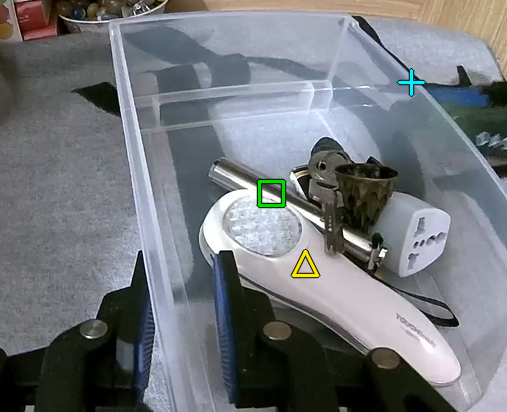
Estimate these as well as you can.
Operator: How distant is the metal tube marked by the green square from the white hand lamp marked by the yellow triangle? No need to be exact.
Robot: 4 centimetres
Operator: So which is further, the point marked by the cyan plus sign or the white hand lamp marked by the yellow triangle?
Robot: the point marked by the cyan plus sign
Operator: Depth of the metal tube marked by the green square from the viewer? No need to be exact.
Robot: 16 centimetres
